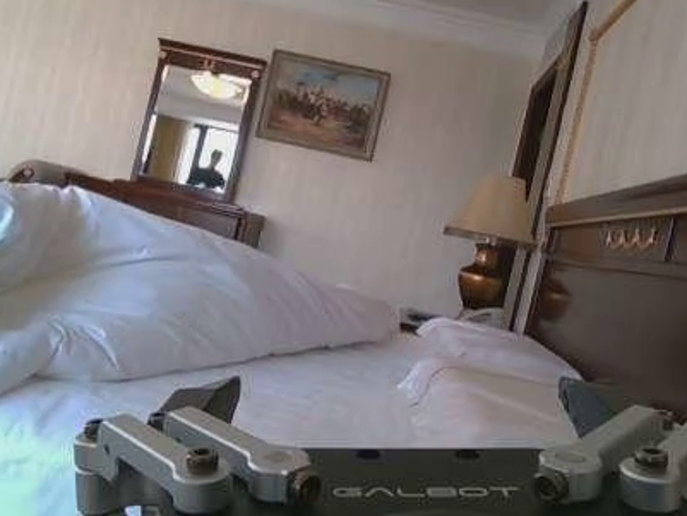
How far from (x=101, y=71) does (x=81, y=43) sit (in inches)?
9.43

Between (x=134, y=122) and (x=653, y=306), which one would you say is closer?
(x=653, y=306)

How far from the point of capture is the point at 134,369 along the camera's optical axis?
1.19 metres

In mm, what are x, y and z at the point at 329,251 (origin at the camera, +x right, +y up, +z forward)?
(-90, 50, 4475)

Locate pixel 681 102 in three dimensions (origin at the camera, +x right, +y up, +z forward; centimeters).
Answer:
(86.4, 40.0, 166.9)

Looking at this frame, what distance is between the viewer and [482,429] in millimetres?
1024

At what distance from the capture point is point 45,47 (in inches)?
181.19

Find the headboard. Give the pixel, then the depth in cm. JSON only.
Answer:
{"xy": [684, 285], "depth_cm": 136.3}

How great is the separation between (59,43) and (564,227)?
3748mm

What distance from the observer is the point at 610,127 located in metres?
2.27

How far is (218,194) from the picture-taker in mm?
4490

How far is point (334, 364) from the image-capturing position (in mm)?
1695

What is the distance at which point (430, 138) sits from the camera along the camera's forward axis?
439.5cm

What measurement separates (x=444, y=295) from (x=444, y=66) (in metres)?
1.52

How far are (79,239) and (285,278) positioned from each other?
479 mm

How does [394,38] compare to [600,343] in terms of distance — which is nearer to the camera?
[600,343]

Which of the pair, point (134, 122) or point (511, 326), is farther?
point (134, 122)

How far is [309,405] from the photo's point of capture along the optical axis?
1291 mm
